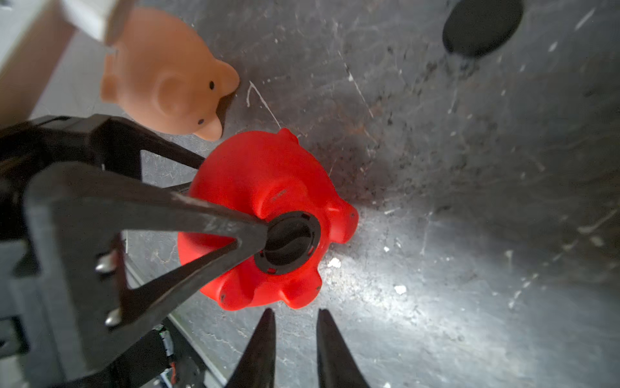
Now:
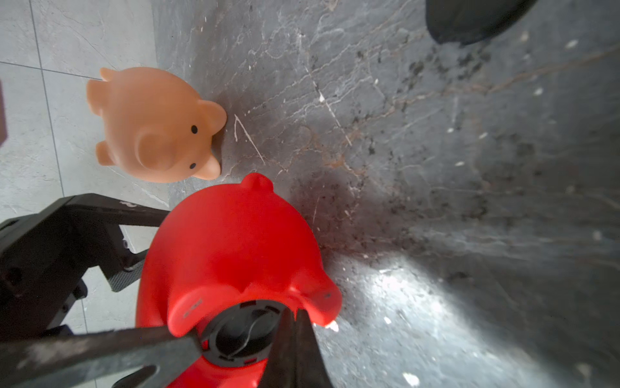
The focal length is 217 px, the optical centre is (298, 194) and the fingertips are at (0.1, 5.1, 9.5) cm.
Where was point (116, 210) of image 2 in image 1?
[156, 139]
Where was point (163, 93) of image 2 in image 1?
[188, 42]
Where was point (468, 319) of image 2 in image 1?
[446, 237]
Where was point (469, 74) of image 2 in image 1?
[466, 76]
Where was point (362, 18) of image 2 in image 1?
[395, 24]
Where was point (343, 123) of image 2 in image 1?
[367, 100]
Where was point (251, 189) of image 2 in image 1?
[288, 138]
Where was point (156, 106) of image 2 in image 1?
[181, 52]
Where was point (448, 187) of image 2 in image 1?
[444, 148]
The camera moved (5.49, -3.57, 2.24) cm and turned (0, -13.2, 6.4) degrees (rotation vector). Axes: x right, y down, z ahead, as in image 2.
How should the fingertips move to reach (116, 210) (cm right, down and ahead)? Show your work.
In image 1: (156, 139)
Lens distortion: small
Without the rotation = (156, 139) rotated by (0, 13.2, -6.4) degrees = (215, 157)
Parallax in x = 215 − 116 = 99 px
Pixels from centre = 215 − 298 = -83 px
Depth = (focal length × move right − pixels from centre × move ahead) / parallax = (217 × 5.49 − (-83) × 2.24) / 99 = (1191.33 − (-185.92)) / 99 = 1377.25 / 99 = 13.9 cm
Right of the camera = (x − centre x) × depth / focal length = (116 − 298) × 13.9 / 217 = -11.7 cm
Down from the camera = (y − centre y) × depth / focal length = (210 − 194) × 13.9 / 217 = 1.0 cm
Offset = (right, down, depth) − fingertips = (-11.7, 1.0, 13.9) − (0.1, 5.1, 9.5) = (-11.8, -4.1, 4.4) cm
Would the fingertips close on that exact spot? no
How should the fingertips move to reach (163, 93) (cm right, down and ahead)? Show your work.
In image 1: (188, 42)
Lens distortion: small
Without the rotation = (188, 42) rotated by (0, 13.2, -6.4) degrees = (231, 65)
Parallax in x = 231 − 163 = 68 px
Pixels from centre = 231 − 298 = -67 px
Depth = (focal length × move right − pixels from centre × move ahead) / parallax = (217 × 5.49 − (-67) × 2.24) / 68 = (1191.33 − (-150.08)) / 68 = 1341.41 / 68 = 19.7 cm
Right of the camera ≈ -12.3 cm
Down from the camera ≈ -8.5 cm
Offset = (right, down, depth) − fingertips = (-12.3, -8.5, 19.7) − (0.1, 5.1, 9.5) = (-12.4, -13.6, 10.2) cm
Would the fingertips close on that exact spot? no
